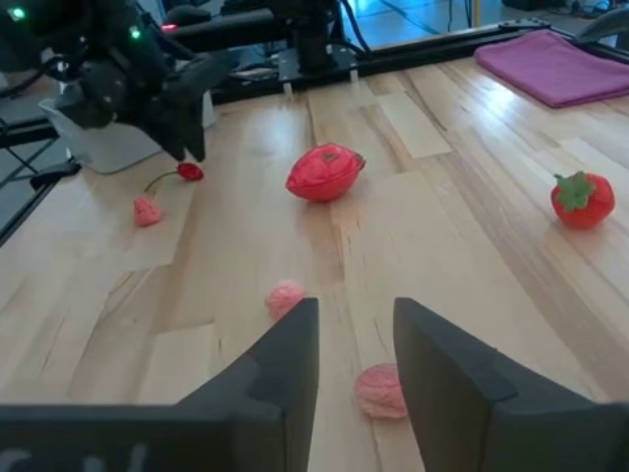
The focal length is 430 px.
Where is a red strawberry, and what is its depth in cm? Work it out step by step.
Location: (582, 192)
Endpoints: (582, 172), (582, 228)
Size in pixels = 228 − 172 = 56 px
Real size ≈ 4.0 cm
Distance = focal length × real size ÷ size in pixels = 430 × 4.0 ÷ 56 = 30.7 cm
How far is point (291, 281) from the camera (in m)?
0.292
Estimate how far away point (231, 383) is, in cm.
6.3
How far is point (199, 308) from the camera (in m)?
0.307
